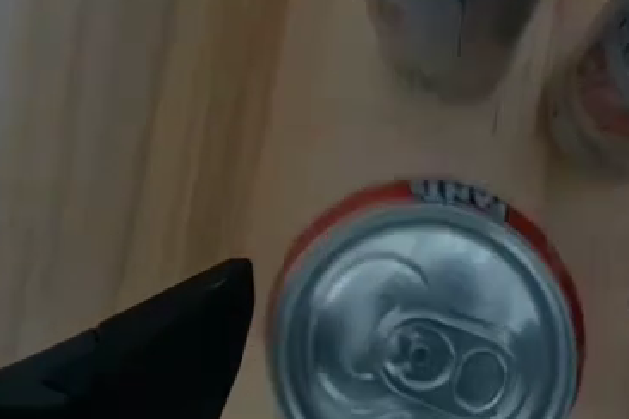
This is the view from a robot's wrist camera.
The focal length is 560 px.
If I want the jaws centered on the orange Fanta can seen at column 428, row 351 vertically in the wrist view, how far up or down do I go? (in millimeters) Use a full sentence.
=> Measured in the wrist cam image, the orange Fanta can seen at column 428, row 351's vertical distance from the end effector's aim line is 4 mm down.
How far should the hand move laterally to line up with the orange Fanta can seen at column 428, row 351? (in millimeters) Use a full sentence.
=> The TCP must translate sideways to align with the orange Fanta can seen at column 428, row 351, by 5 mm to the left.
